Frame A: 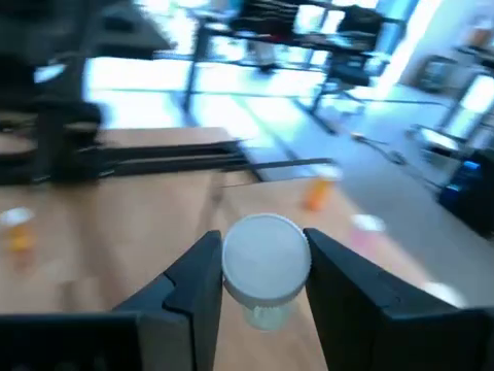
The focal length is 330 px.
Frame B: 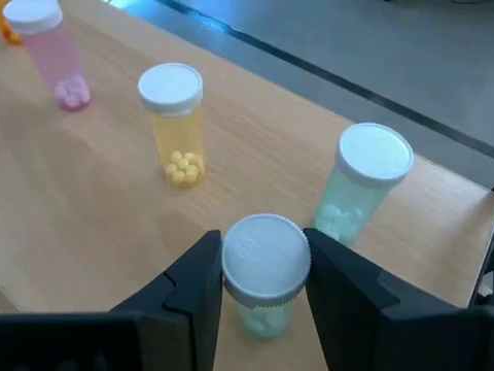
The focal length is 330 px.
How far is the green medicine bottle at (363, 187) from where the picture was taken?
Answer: 0.12 m
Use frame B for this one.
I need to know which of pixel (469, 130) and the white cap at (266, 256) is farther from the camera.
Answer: pixel (469, 130)
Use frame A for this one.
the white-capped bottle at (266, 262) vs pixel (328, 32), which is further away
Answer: pixel (328, 32)
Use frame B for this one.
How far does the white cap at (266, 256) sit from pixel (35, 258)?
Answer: 0.12 m
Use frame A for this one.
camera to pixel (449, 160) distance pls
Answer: 3.36 m
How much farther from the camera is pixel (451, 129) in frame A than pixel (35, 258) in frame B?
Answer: 3.56 m
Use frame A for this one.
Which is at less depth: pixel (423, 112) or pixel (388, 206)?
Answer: pixel (388, 206)
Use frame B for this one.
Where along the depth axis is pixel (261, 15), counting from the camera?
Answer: 2.11 m
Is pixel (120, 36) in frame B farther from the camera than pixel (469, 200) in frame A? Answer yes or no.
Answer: no
